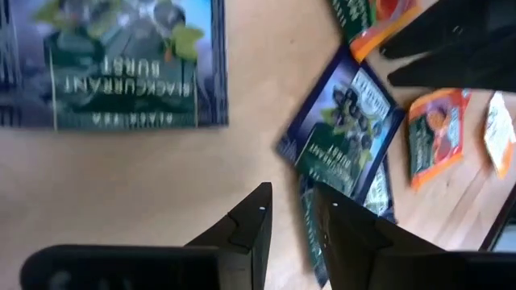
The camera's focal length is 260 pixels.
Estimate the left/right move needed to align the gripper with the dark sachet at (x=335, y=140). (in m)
right by 0.028
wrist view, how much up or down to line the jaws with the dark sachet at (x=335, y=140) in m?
up by 0.013
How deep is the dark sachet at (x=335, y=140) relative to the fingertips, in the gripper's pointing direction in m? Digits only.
0.031
